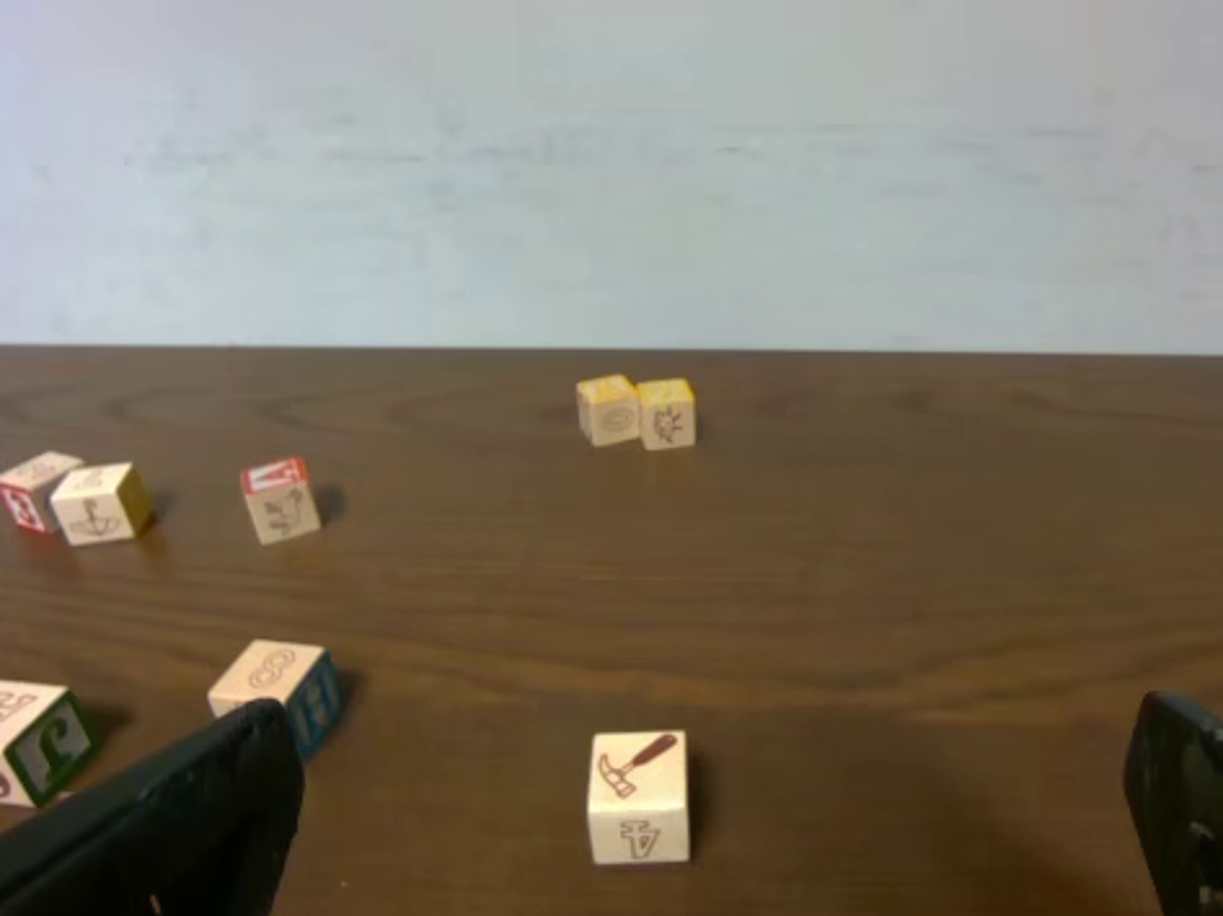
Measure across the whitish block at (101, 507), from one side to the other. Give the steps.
Physical size ≈ 3.6 cm
Edges: (96, 468), (106, 539)
Size in the image = √((106 - 96)² + (539 - 468)²) = 72 px
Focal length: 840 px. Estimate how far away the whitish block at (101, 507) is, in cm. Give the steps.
Distance = focal length × physical size / size in the image = 840 × 3.6 / 72 = 42.0 cm
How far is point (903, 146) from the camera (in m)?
0.526
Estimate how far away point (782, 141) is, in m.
0.531
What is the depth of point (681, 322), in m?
0.598
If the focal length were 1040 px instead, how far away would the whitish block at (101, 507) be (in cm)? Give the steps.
Distance = focal length × physical size / size in the image = 1040 × 3.6 / 72 = 52.0 cm
